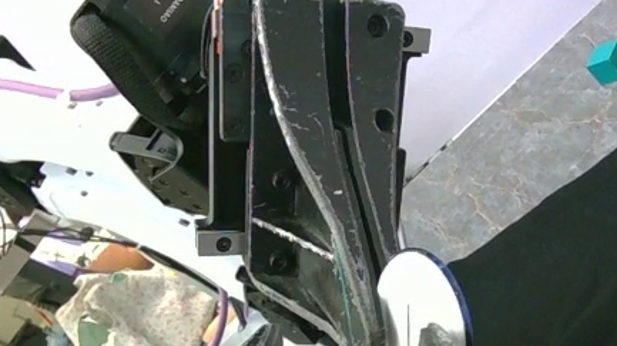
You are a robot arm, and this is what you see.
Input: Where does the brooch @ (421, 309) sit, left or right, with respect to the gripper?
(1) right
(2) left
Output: 1
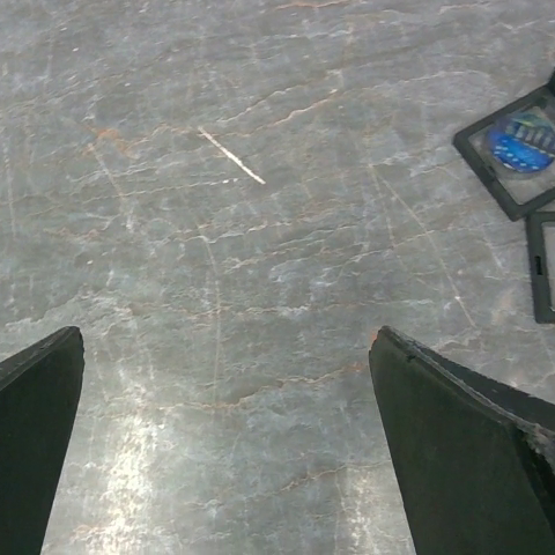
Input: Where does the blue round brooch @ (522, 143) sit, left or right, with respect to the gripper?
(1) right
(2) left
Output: 1
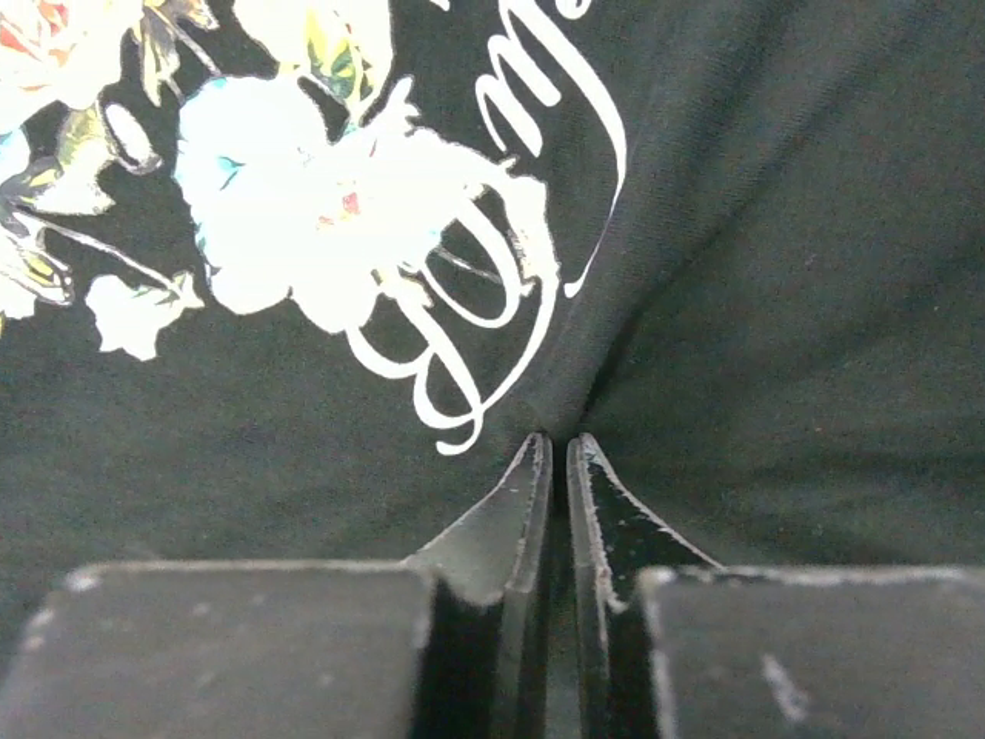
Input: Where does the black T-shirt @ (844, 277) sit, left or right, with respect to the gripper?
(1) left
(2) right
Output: 2
